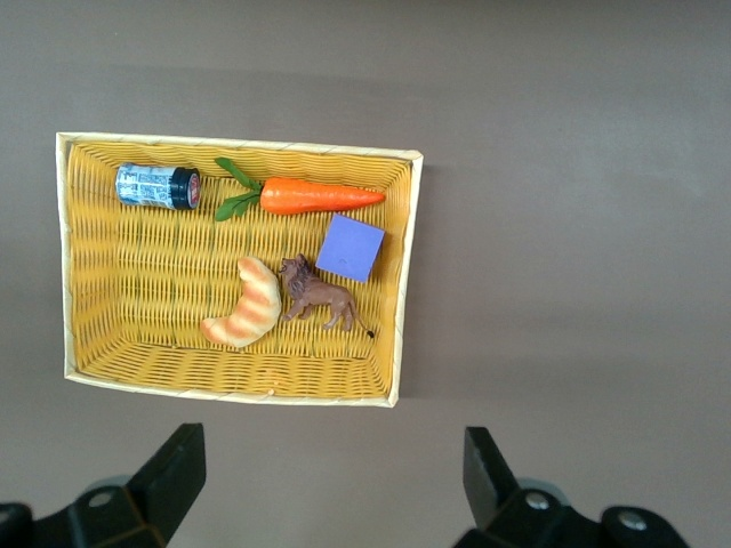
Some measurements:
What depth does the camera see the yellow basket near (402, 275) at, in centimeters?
48.8
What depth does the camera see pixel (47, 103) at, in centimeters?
52.2
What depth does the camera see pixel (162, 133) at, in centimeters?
52.7
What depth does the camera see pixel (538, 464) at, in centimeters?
59.1
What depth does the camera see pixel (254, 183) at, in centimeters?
51.3
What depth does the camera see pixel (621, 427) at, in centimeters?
58.5
